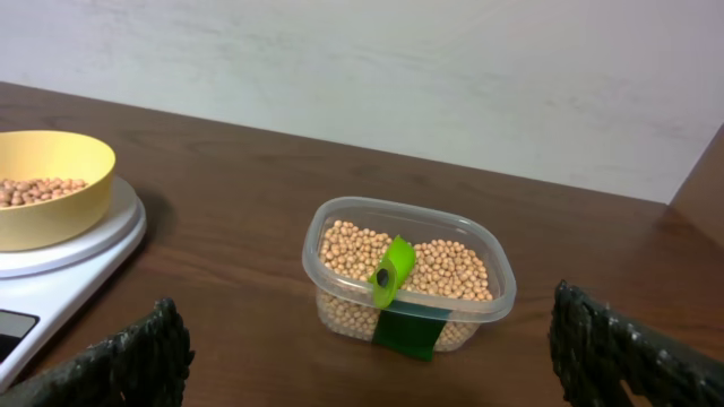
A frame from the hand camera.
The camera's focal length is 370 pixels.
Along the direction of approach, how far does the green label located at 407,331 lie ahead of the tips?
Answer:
Approx. 13.2cm
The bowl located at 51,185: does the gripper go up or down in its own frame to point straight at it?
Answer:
Down
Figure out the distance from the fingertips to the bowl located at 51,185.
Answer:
Approx. 33.4cm
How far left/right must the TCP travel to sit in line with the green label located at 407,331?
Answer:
Right: 3.5cm
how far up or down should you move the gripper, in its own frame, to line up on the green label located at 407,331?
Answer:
Down: 12.6cm
